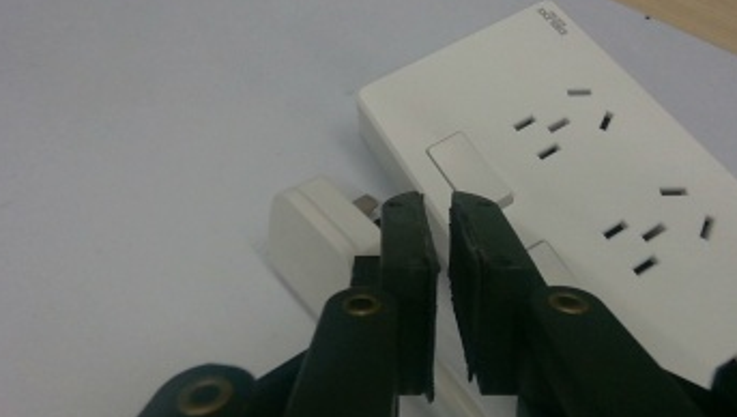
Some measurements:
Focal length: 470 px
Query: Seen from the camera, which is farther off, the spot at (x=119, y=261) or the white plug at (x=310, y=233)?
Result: It's the spot at (x=119, y=261).
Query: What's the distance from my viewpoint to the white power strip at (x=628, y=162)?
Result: Approximately 14.1 centimeters.
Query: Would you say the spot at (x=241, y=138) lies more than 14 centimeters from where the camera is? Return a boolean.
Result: true
